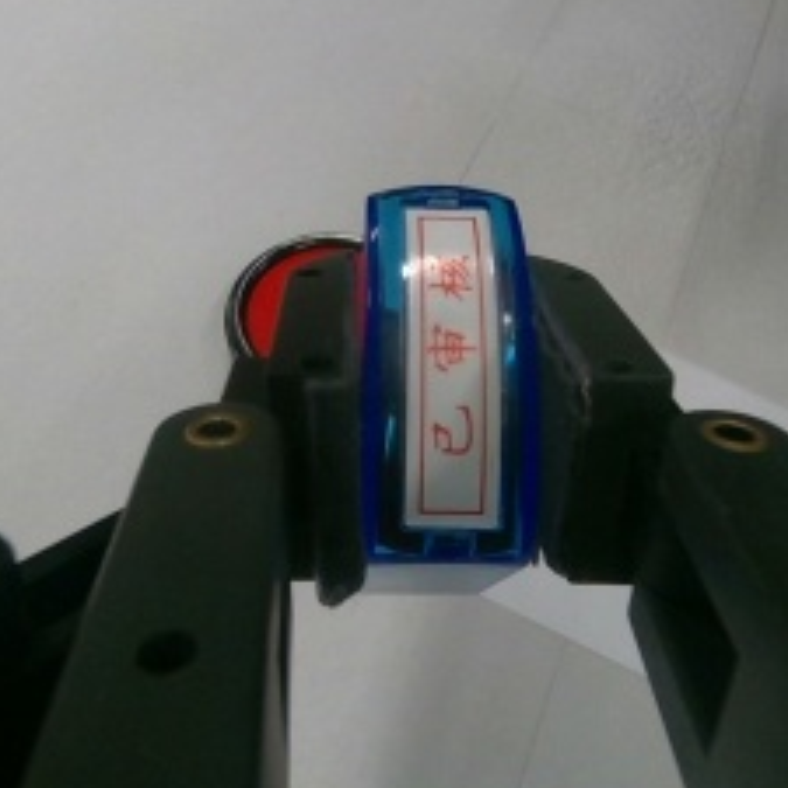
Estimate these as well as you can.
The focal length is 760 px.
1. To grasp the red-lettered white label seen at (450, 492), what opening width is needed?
My estimate is 1.2 cm.
